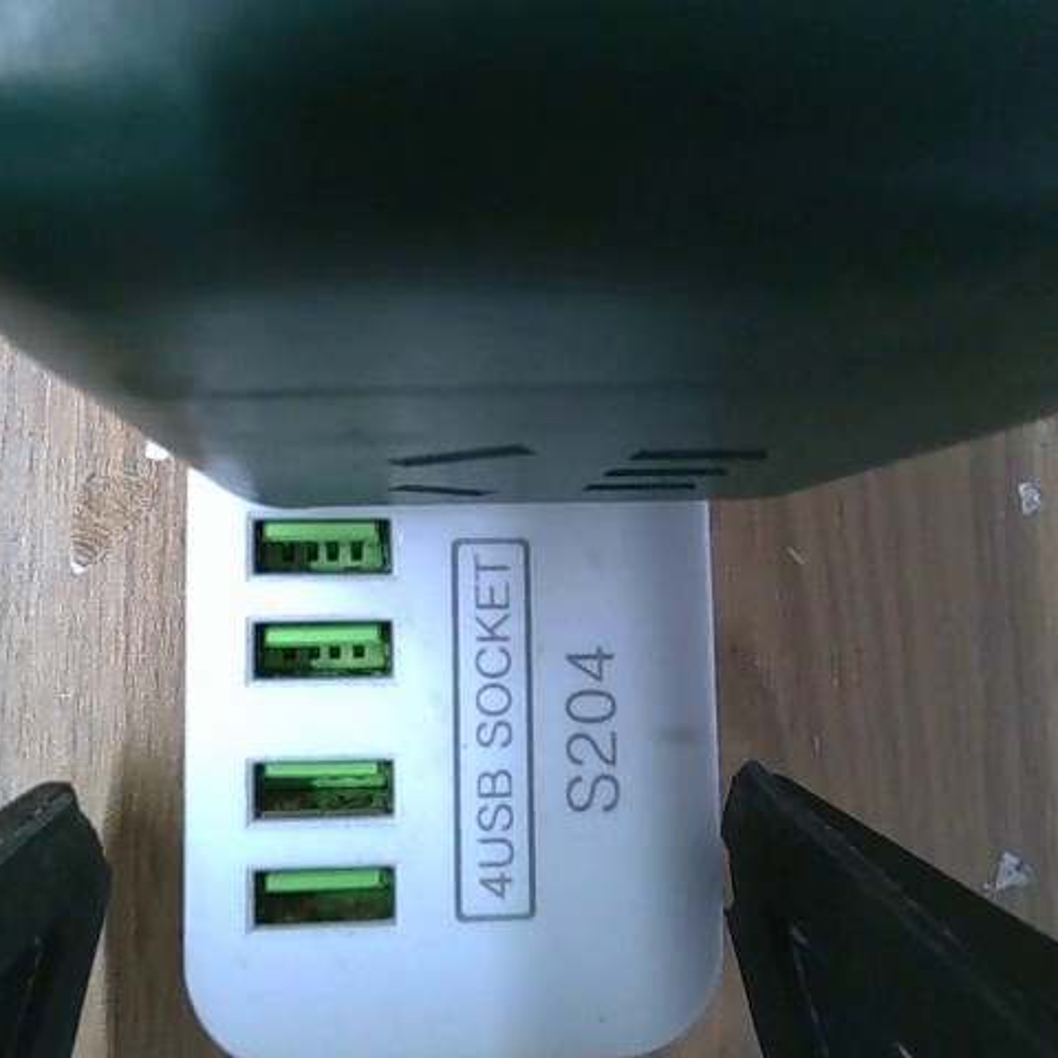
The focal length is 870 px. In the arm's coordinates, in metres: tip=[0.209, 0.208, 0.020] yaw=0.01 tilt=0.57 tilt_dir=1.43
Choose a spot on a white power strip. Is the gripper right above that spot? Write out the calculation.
White power strip: pixel (457, 854)
Going straight down, the gripper lands at: (413, 828)
Offset right in the picture ~ 0.003 m
Offset up in the picture ~ 0.002 m
Picture right, in the arm's axes = (cos(yaw), sin(yaw)) = (cos(0.01), sin(0.01)) = (1.000, 0.010)
Picture up, in the arm's axes = (-sin(yaw), cos(yaw)) = (-0.010, 1.000)
Move = offset right * picture right + offset up * picture up = 0.003 * (1.000, 0.010) + 0.002 * (-0.010, 1.000) = (0.003, 0.002) m
Target = tip + move = (0.209, 0.208) + (0.003, 0.002) = (0.212, 0.210) m
Length of the move = sqrt(0.003**2 + 0.002**2) = 0.004 m
Lined up (within 0.02 m)? 0.004 < 0.02, so yes
